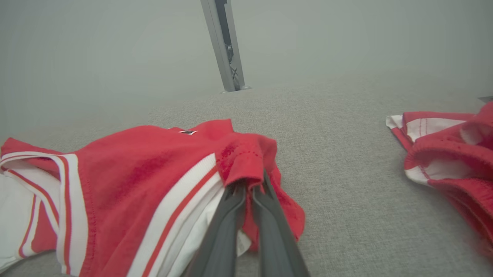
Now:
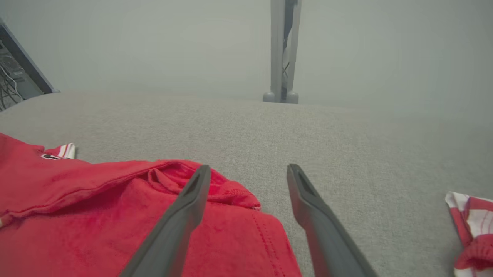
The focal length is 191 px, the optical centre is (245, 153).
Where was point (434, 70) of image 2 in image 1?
[361, 39]
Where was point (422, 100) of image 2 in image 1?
[360, 68]
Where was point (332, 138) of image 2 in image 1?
[281, 104]
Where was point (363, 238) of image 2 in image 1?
[321, 171]
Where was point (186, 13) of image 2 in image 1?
[123, 31]
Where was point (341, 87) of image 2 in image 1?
[287, 72]
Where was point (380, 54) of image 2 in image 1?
[313, 34]
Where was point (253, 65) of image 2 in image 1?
[202, 68]
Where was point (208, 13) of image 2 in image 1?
[145, 27]
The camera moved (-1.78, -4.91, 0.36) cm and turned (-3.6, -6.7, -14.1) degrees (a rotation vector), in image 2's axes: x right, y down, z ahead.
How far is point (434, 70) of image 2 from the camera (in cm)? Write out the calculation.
Match in image 1: (361, 39)
Lens distortion: too large to triangulate
Estimated depth ≈ 47.3 cm
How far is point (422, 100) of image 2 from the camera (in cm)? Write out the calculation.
Match in image 1: (360, 68)
Lens distortion: too large to triangulate
Estimated depth ≈ 53.4 cm
